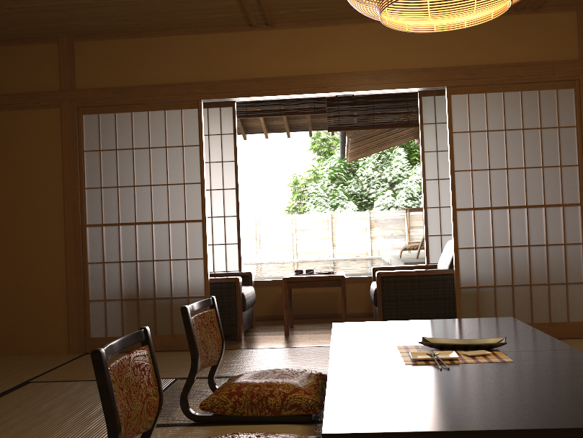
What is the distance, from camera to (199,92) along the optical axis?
4984 mm

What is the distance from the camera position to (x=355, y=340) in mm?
2957

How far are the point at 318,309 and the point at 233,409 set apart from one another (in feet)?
12.1

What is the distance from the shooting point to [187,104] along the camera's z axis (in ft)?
16.5

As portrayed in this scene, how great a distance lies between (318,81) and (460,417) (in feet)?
11.8

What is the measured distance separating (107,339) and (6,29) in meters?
2.48

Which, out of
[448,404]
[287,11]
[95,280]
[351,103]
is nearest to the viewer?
[448,404]

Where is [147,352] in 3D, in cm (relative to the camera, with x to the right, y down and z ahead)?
(-52, 48, 231)

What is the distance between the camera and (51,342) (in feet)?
16.6

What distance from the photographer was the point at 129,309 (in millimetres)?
8264

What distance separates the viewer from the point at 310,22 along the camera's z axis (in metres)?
4.94

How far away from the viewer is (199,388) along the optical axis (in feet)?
12.1

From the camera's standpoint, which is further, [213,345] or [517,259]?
[517,259]

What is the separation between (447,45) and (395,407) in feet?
12.1

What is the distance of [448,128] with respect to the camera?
486 centimetres

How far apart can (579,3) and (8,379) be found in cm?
483

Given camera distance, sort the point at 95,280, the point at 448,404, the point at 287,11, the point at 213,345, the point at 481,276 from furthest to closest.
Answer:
the point at 95,280 → the point at 481,276 → the point at 287,11 → the point at 213,345 → the point at 448,404

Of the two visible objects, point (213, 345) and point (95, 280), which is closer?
point (213, 345)

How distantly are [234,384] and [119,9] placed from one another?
288cm

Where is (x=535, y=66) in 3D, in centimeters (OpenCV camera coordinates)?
(184, -115, 479)

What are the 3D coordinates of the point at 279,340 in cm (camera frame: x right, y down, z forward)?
(-9, 100, 525)

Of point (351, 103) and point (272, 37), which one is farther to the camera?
point (351, 103)

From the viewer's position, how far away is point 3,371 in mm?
4433
